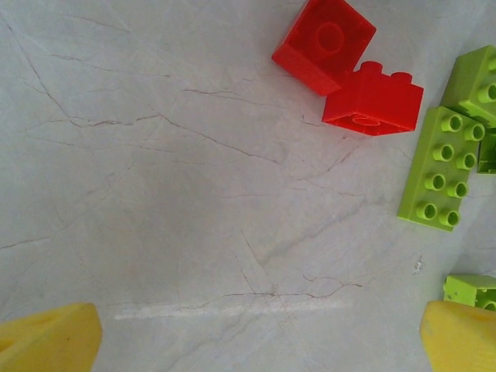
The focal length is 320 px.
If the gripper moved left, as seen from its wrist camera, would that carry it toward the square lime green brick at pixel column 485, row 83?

No.

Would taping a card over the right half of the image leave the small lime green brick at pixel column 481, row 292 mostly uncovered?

No.

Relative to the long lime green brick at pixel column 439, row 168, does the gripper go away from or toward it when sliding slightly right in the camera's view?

Toward.

